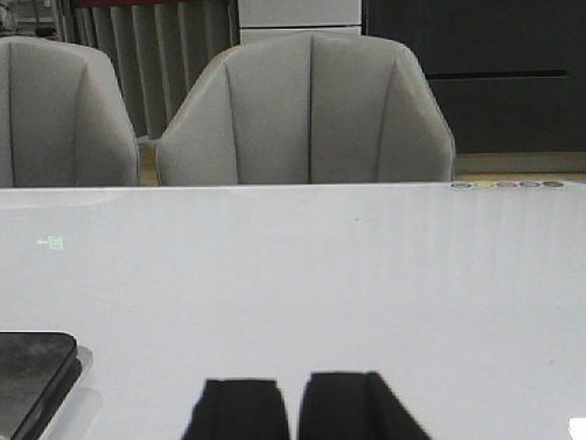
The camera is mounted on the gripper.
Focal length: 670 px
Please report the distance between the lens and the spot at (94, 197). roughly 86.9 centimetres
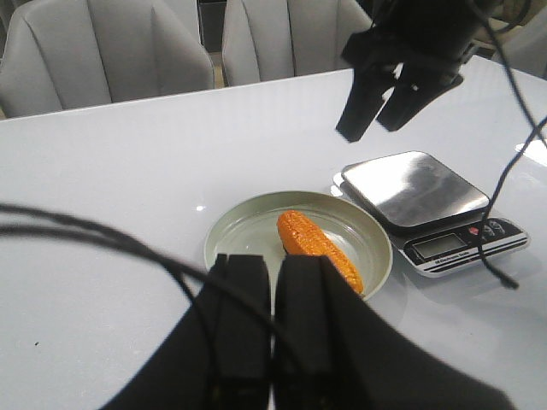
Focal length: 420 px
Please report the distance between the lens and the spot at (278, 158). roughly 66.1 centimetres
